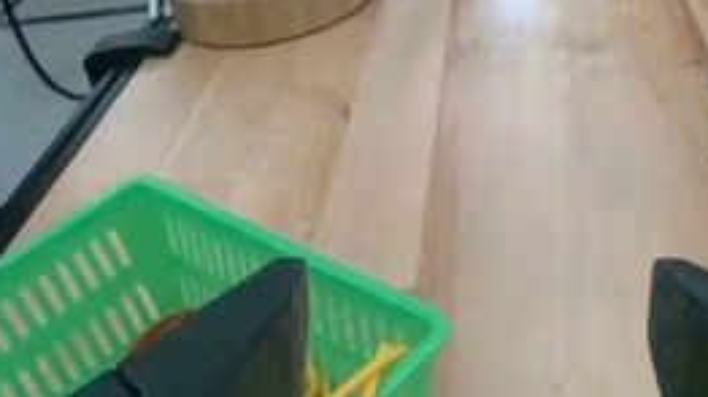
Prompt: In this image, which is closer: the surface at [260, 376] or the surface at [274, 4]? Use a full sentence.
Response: Comparing the surface at [260, 376] with the surface at [274, 4], the nearer to the camera is the surface at [260, 376].

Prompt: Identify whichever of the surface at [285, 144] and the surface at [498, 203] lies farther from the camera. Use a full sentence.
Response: Between the surface at [498, 203] and the surface at [285, 144], the one that lies farther from the camera is the surface at [285, 144].

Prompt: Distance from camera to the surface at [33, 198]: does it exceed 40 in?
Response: No

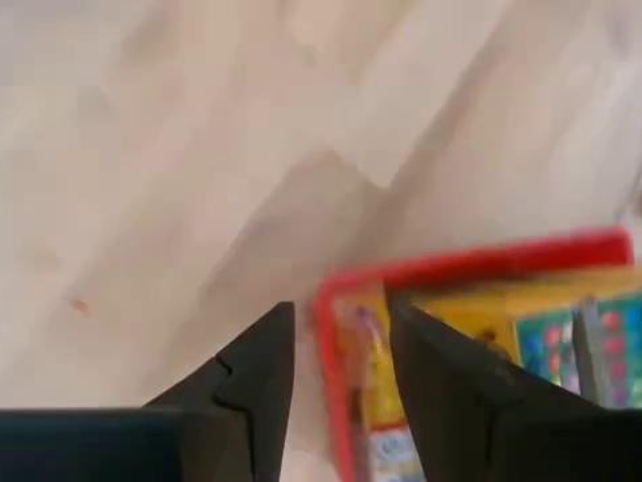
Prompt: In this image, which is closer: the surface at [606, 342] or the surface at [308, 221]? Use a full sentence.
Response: Comparing the surface at [606, 342] with the surface at [308, 221], the nearer to the camera is the surface at [606, 342].

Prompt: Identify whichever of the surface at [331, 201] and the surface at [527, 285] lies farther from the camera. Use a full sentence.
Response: Between the surface at [527, 285] and the surface at [331, 201], the one that lies farther from the camera is the surface at [331, 201].

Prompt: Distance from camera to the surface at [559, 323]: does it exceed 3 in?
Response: Yes

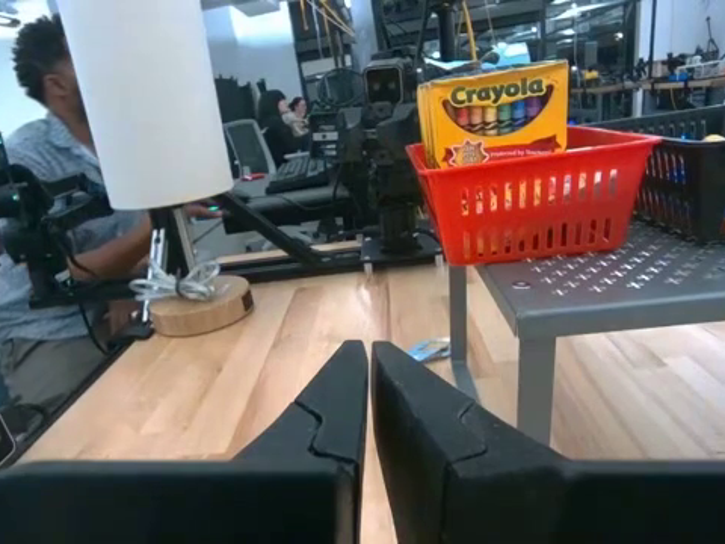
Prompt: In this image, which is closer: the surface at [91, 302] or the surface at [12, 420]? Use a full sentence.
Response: Comparing the surface at [91, 302] with the surface at [12, 420], the nearer to the camera is the surface at [12, 420].

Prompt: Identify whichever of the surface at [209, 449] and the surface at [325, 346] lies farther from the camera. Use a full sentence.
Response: Between the surface at [325, 346] and the surface at [209, 449], the one that lies farther from the camera is the surface at [325, 346].

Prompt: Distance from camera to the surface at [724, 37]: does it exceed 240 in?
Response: No

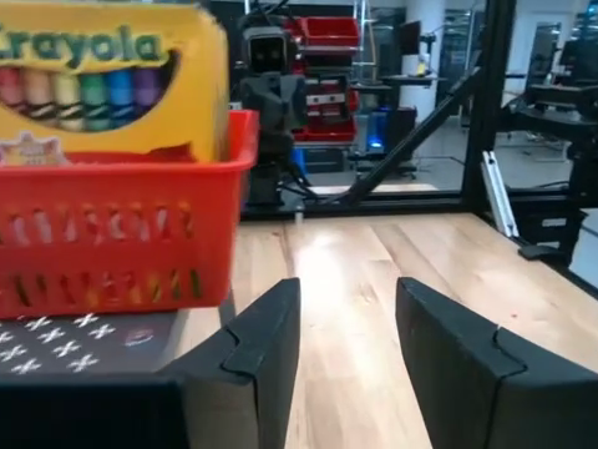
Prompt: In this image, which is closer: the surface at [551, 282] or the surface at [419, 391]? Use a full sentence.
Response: Comparing the surface at [551, 282] with the surface at [419, 391], the nearer to the camera is the surface at [419, 391].

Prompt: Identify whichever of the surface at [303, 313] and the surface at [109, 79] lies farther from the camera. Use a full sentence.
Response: Between the surface at [109, 79] and the surface at [303, 313], the one that lies farther from the camera is the surface at [303, 313].

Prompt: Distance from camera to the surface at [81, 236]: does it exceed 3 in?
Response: Yes

